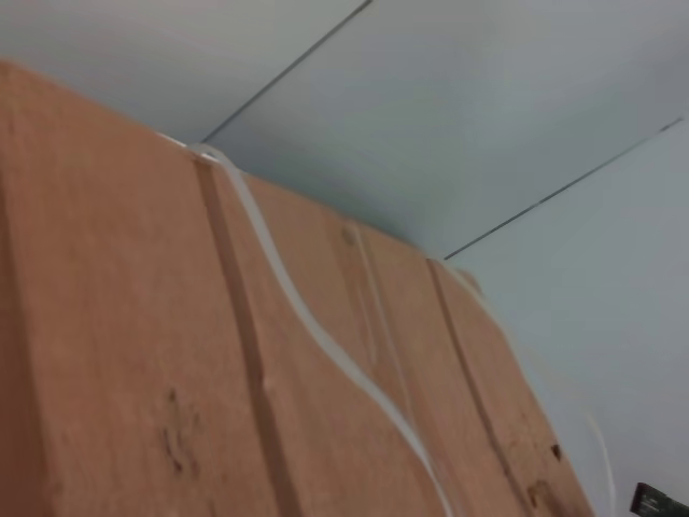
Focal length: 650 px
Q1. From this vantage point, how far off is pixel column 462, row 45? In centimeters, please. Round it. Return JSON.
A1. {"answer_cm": 66}

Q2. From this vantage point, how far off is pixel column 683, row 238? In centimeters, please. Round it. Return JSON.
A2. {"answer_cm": 72}

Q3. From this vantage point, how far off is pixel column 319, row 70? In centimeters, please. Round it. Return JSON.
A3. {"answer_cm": 66}

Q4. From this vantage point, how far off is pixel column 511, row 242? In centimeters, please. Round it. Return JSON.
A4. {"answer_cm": 83}

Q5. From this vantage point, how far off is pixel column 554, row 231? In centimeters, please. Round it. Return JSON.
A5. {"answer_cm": 80}

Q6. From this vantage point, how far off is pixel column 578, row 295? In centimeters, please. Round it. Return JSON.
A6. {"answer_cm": 77}

